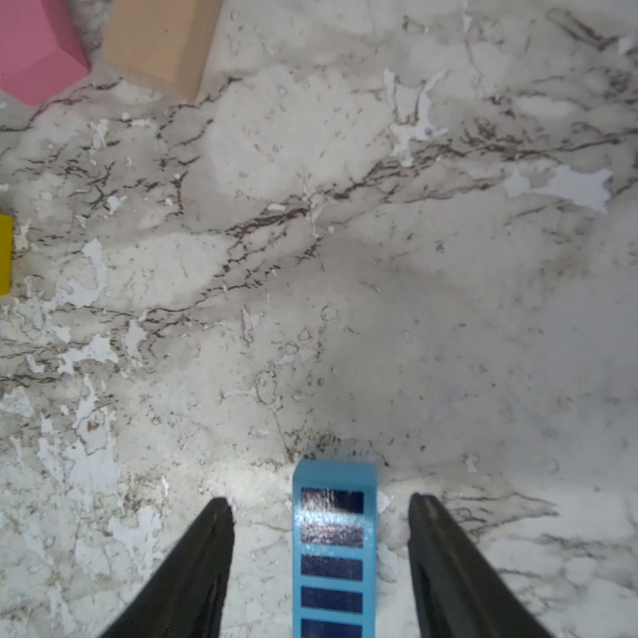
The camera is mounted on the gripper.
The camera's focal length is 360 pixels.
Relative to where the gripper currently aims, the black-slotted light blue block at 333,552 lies 6 mm right and 26 mm down.
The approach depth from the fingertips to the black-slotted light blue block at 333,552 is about 9 mm.
